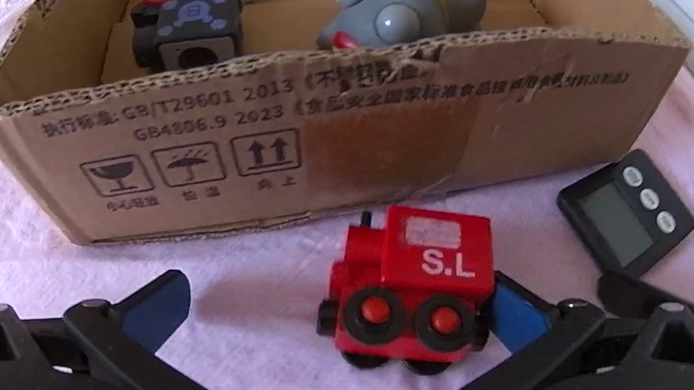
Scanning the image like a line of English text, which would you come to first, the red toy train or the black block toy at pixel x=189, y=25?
The black block toy.
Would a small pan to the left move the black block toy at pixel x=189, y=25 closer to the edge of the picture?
No.
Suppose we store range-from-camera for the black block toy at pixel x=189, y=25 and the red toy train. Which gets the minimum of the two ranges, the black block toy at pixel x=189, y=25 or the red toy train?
The red toy train.
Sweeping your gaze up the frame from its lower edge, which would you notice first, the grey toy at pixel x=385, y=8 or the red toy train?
The red toy train.
